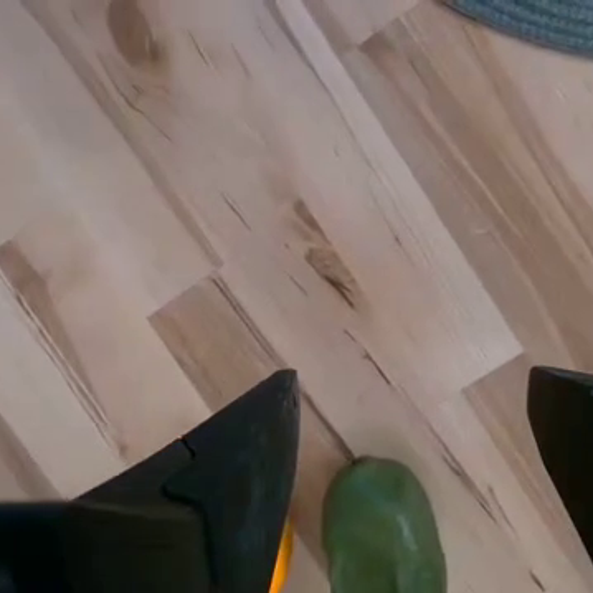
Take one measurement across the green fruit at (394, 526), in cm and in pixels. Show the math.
Real size ~ 4.3 cm
Edge pixels: (324, 526), (435, 526)
Size in pixels = 435 - 324 = 111 px
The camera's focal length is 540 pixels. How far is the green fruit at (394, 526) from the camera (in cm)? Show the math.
Distance from the camera = focal length * real size / size in pixels = 540 * 4.3 / 111 = 20.9 cm
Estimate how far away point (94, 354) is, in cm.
24.2
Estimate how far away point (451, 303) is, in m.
0.227
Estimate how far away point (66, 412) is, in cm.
24.6
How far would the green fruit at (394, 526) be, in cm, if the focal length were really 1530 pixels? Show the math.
Distance from the camera = focal length * real size / size in pixels = 1530 * 4.3 / 111 = 59.3 cm
